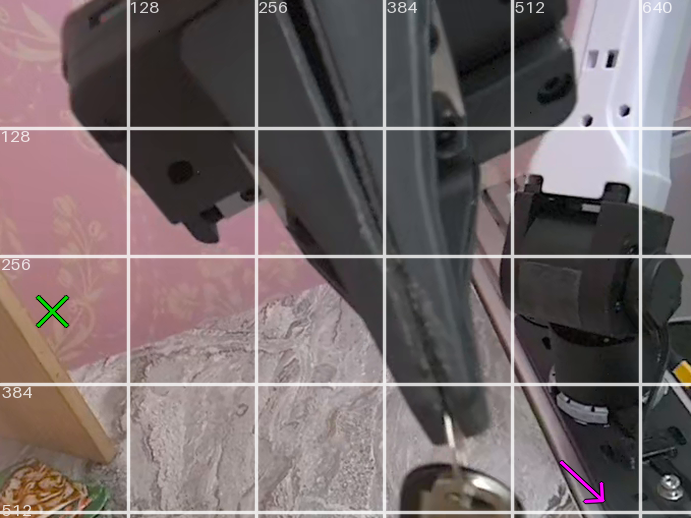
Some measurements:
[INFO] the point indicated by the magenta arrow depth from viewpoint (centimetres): 41
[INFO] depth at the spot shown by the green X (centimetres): 76
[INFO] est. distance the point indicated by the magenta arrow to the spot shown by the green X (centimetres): 61
